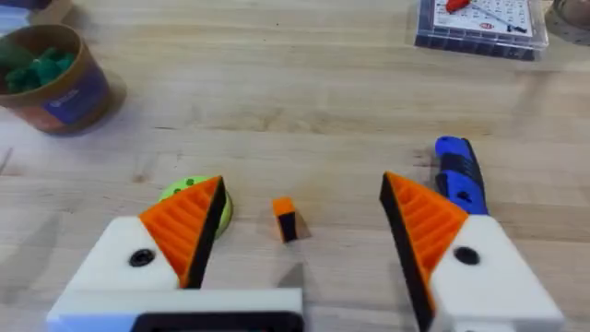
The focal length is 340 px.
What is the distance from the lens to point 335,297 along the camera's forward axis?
36.7cm

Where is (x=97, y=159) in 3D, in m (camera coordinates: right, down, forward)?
(-0.281, -0.003, 0.469)

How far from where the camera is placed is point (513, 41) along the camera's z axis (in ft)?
1.645

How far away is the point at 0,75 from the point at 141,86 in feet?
0.557

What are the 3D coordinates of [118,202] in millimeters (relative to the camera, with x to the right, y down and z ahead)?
(-233, 53, 434)

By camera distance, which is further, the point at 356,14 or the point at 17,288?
the point at 356,14

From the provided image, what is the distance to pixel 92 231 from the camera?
41.6 centimetres

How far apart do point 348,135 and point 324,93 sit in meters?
0.083

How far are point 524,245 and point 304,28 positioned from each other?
1.503ft

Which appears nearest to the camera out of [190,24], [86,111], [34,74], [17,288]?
[17,288]

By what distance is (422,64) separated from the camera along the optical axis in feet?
1.745

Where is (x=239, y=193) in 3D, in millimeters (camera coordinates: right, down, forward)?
(-77, 41, 434)

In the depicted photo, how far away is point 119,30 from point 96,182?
310mm

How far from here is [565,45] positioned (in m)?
0.536

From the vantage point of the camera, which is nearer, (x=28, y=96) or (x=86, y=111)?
(x=28, y=96)

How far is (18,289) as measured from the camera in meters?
0.385

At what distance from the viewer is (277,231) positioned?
16.01 inches

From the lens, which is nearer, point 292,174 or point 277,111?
point 292,174

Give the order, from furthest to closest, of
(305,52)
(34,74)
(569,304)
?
(305,52) → (34,74) → (569,304)

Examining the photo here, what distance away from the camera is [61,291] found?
0.381 meters

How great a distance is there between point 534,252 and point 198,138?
1.447 feet

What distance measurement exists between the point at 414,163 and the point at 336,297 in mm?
198

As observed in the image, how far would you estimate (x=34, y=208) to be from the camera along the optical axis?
435mm
